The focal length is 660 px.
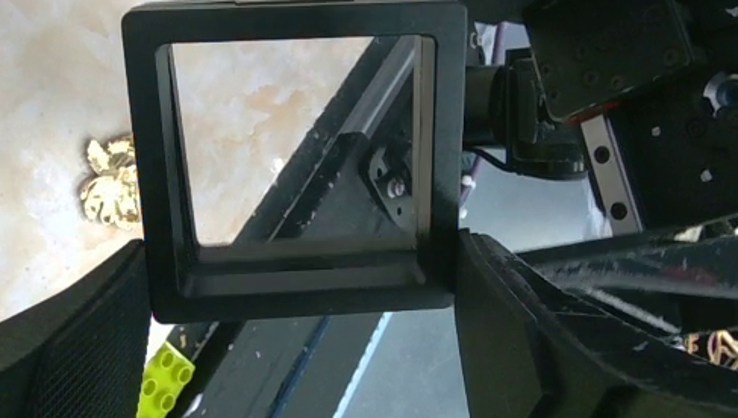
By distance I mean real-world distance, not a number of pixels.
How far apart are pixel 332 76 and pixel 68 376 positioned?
35.3 cm

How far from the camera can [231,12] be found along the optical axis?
12.5 cm

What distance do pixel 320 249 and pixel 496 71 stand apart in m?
0.335

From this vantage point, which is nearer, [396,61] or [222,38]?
[222,38]

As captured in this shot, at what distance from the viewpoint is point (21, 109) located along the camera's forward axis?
0.814 ft

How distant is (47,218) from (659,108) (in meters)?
0.235

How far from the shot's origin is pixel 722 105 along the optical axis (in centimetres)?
20.7

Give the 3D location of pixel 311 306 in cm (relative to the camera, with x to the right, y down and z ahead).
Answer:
(-1.3, 2.2, 14.8)

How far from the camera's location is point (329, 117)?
431 mm

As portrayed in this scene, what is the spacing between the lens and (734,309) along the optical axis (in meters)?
0.185

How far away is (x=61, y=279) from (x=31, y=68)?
0.295ft

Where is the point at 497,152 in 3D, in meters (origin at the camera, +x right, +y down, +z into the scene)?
(0.116, -0.053, 0.611)

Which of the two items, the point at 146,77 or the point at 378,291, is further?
the point at 378,291

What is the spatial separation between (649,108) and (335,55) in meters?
0.239

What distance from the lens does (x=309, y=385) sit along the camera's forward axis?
1.382ft

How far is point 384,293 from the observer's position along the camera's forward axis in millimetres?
149

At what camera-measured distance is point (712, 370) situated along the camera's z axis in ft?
0.271

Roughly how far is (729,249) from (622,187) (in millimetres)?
60

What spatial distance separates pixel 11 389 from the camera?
2.68 inches

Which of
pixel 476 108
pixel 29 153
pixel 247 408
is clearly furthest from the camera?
pixel 476 108

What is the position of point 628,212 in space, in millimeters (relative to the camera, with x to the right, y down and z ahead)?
(83, 1, 220)

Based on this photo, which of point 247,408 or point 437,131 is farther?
point 247,408

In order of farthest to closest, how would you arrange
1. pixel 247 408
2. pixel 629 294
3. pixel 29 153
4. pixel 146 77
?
pixel 247 408, pixel 29 153, pixel 629 294, pixel 146 77
